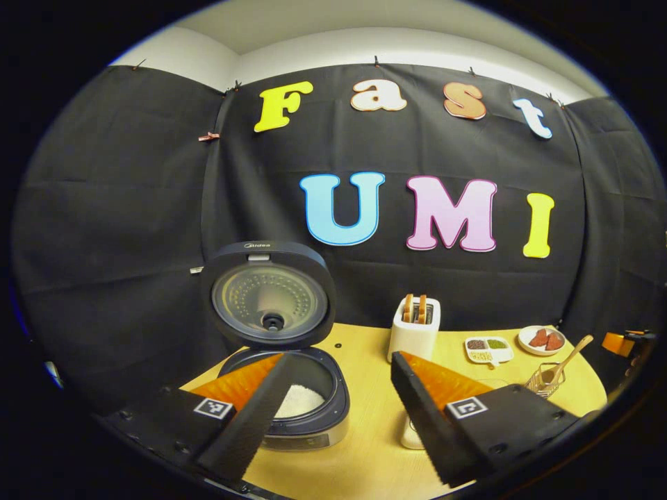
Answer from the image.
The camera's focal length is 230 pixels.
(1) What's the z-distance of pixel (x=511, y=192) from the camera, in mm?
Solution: about 603 millimeters
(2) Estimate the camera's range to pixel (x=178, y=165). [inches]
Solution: about 30.7 inches
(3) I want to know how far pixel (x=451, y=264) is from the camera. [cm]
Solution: about 71.9 centimeters
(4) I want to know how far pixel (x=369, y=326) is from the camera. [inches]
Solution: about 32.8 inches
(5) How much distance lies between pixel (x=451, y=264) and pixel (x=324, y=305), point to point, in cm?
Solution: about 55.9 centimeters
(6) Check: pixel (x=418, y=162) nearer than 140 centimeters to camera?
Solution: yes
